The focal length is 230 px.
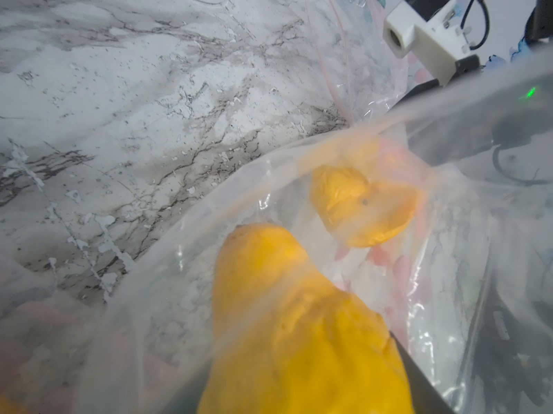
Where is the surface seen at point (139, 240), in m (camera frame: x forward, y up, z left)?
(0.177, -0.023, 0.098)

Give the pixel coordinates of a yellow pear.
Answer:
(284, 322)

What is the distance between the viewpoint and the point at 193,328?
0.554 ft

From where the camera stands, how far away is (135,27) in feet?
0.816

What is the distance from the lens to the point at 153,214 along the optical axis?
0.188 m

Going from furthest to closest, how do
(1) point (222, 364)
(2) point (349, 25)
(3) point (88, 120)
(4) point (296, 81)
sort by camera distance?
1. (2) point (349, 25)
2. (4) point (296, 81)
3. (3) point (88, 120)
4. (1) point (222, 364)

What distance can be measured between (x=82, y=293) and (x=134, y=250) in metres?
0.035

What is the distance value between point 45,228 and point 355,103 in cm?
38.8

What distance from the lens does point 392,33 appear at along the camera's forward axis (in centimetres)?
20.3

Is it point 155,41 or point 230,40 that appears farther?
point 230,40

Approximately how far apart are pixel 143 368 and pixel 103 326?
0.113 feet

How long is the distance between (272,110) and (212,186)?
0.421ft

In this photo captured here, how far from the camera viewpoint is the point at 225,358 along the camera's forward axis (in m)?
0.076

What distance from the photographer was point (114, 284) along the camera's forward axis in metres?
0.162

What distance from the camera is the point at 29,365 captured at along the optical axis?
135 mm

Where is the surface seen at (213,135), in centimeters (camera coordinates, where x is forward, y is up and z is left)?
(23.8, 6.6, 6.1)

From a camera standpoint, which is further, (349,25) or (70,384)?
(349,25)

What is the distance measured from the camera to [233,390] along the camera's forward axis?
0.062 m
